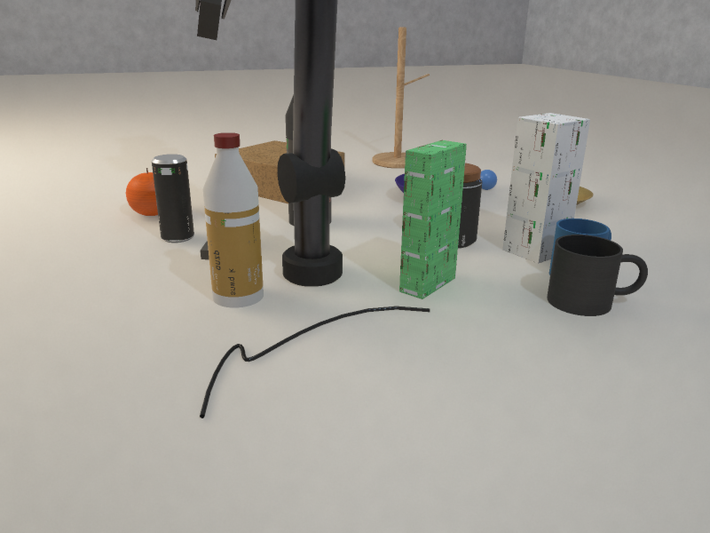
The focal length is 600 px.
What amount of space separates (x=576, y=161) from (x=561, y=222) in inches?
3.84

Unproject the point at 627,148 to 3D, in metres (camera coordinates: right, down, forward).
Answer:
(0.764, -0.330, 1.676)

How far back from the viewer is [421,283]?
77.5 cm

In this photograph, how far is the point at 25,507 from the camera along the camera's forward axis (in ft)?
1.474

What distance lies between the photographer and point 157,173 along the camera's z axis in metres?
0.916

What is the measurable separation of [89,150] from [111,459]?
127.9 cm

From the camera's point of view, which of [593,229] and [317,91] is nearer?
[317,91]

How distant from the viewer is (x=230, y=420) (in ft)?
1.795

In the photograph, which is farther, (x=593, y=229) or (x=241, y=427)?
(x=593, y=229)

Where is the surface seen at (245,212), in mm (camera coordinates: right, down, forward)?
(-131, -64, 713)

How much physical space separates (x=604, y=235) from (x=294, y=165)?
1.395ft

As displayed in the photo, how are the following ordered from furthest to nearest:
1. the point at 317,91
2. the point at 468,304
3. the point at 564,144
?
1. the point at 564,144
2. the point at 468,304
3. the point at 317,91

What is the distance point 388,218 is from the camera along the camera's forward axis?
3.560 feet

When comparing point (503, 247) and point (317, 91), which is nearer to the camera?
point (317, 91)

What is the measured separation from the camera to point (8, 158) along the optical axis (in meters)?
1.485

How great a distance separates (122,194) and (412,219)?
0.713 m

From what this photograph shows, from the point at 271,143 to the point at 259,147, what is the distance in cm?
5.2

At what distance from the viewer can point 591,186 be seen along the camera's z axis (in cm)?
130.8

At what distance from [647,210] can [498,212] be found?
295mm

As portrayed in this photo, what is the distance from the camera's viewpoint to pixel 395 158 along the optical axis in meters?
1.470

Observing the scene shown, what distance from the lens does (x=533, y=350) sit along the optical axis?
0.667 metres

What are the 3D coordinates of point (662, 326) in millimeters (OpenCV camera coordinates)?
(372, 72, 722)

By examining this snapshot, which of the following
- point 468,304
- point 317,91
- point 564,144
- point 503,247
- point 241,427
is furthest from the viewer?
point 503,247
